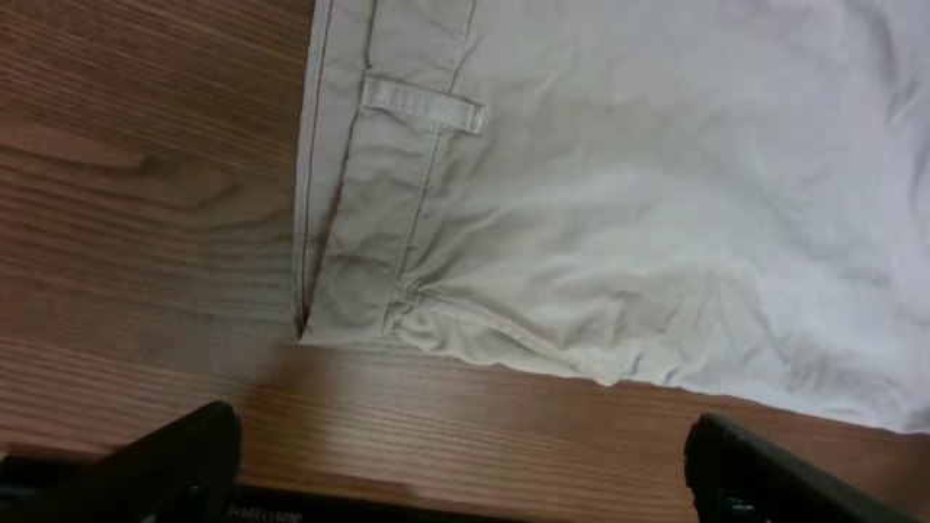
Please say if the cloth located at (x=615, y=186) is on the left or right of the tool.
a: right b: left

a

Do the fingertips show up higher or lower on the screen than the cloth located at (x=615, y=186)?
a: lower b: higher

a

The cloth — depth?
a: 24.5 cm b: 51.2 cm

a

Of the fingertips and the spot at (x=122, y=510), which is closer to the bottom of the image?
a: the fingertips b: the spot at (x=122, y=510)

b

